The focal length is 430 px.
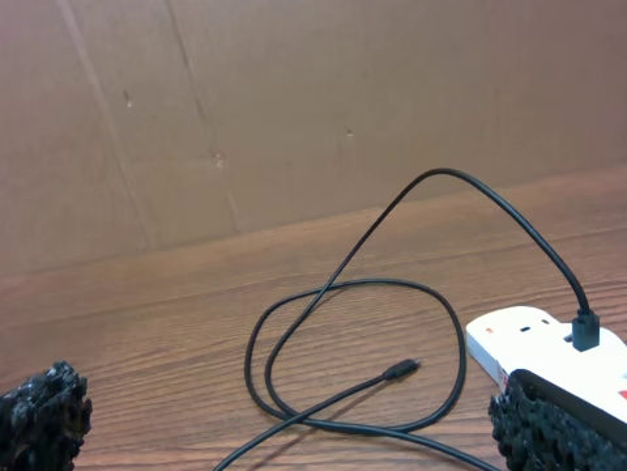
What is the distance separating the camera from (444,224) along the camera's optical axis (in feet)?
1.76

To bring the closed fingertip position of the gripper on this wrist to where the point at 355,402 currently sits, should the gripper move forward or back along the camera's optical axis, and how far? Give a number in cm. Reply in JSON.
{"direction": "forward", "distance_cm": 22.8}

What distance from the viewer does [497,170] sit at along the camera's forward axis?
0.60m

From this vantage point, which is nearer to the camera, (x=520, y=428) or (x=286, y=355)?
(x=520, y=428)

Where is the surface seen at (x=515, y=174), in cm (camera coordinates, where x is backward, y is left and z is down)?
(-60.4, -28.3, -8.6)

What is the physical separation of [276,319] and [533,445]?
36.3cm

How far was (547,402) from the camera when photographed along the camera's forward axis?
81 millimetres

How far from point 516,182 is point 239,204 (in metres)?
0.40

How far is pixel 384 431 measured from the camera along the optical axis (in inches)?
11.32

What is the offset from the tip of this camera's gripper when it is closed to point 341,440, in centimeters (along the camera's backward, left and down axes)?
(-20.2, -2.3, 10.9)

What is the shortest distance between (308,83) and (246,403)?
406mm

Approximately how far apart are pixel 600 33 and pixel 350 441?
55.7 cm

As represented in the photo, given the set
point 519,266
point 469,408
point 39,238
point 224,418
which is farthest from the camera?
point 39,238

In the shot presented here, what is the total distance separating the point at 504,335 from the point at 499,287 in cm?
10.2

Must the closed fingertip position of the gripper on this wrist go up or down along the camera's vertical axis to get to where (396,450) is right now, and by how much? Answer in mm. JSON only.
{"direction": "down", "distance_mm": 108}

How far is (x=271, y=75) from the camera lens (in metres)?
0.56

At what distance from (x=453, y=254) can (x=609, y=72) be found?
1.057ft

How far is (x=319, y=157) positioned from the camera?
603 mm

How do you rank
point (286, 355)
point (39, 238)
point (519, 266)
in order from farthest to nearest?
1. point (39, 238)
2. point (519, 266)
3. point (286, 355)

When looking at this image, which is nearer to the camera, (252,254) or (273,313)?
(273,313)

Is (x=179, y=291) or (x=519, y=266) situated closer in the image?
(x=519, y=266)

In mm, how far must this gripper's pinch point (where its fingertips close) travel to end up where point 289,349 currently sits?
306

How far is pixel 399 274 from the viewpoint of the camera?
46.4 centimetres

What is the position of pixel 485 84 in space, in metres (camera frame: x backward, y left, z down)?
(-0.555, -0.222, -0.196)

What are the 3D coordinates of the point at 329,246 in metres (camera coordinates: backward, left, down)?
(-0.554, -0.020, 0.014)

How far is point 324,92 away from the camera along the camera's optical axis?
0.57 m

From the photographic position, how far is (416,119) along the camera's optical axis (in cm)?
57.6
